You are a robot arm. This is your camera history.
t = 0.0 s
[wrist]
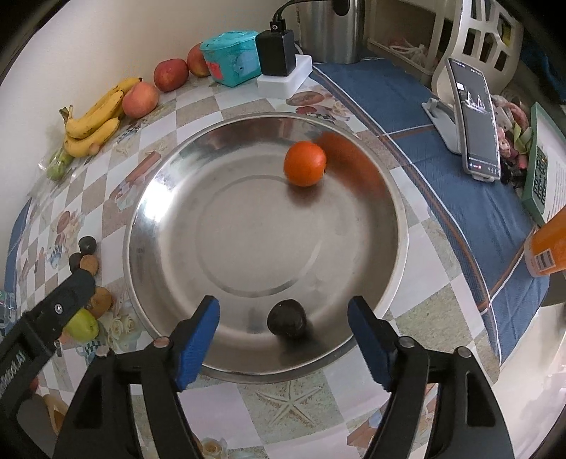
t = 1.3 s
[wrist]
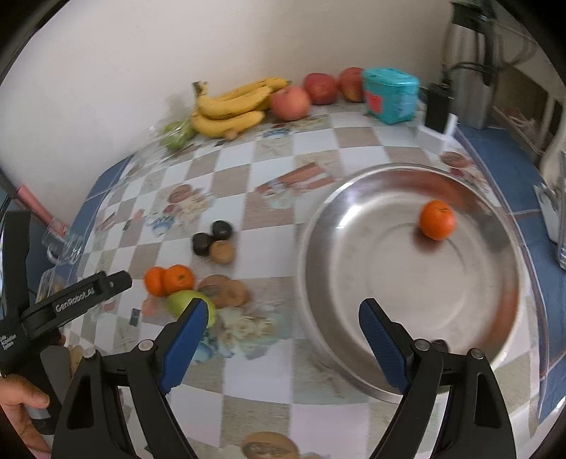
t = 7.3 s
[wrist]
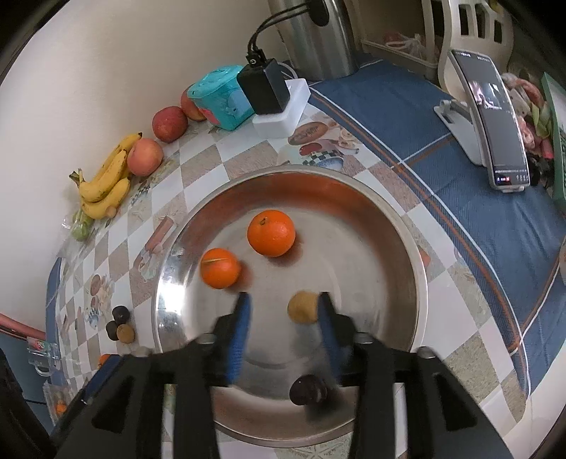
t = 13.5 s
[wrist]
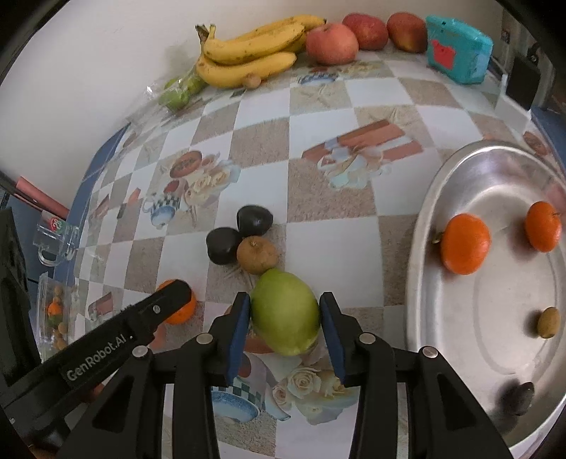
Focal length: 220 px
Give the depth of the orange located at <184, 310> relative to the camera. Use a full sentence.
Measured from the camera, the orange located at <184, 310> is 14.7 centimetres away.
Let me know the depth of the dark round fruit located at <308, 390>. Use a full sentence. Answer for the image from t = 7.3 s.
The distance from the camera to the dark round fruit located at <308, 390> comes out to 12.5 centimetres.
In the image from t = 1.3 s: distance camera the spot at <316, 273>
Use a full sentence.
The distance from the camera to the spot at <316, 273> comes out to 18.9 centimetres.
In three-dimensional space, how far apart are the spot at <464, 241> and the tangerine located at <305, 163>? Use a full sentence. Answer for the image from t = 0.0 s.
The estimated distance from the tangerine located at <305, 163> to the spot at <464, 241> is 17.3 centimetres.
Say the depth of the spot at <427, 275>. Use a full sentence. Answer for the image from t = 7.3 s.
The distance between the lens and the spot at <427, 275> is 14.3 centimetres.
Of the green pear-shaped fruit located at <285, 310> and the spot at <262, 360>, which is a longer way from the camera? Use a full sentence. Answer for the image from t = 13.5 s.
Between the green pear-shaped fruit located at <285, 310> and the spot at <262, 360>, the more distant from the lens is the spot at <262, 360>.
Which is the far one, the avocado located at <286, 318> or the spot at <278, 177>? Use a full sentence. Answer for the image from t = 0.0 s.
Of the pair the avocado located at <286, 318> and the spot at <278, 177>, the one farther out is the spot at <278, 177>.
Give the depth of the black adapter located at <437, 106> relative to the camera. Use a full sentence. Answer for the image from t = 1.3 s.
The estimated depth of the black adapter located at <437, 106> from the camera is 19.1 centimetres.
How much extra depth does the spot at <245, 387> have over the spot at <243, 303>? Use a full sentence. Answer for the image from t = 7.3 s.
The depth gap between the spot at <243, 303> and the farther spot at <245, 387> is 4.9 centimetres.
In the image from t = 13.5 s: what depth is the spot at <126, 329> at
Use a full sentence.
The spot at <126, 329> sits 6.9 centimetres from the camera.
